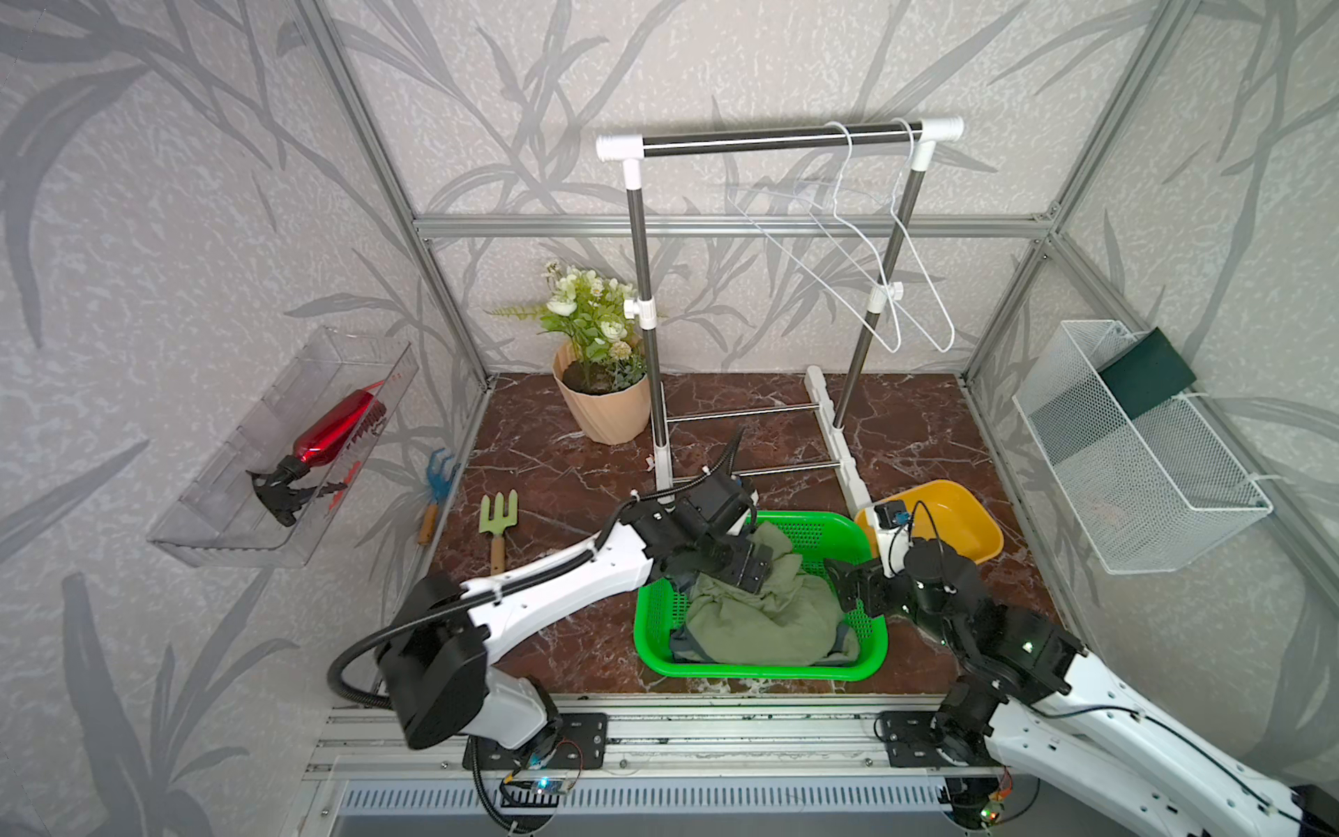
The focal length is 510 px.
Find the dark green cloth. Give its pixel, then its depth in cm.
(1133, 378), 74.8 cm
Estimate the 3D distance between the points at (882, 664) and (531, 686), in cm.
48.4
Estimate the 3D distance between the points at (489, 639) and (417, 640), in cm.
8.5
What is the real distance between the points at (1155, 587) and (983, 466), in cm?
34.5
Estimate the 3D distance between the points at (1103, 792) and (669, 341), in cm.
101.1
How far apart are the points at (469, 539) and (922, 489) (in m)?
0.85
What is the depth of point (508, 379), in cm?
123.4
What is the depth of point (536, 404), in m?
1.18
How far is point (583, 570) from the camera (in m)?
0.50
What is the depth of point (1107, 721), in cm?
46.8
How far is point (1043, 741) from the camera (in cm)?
60.1
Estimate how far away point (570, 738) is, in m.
0.74
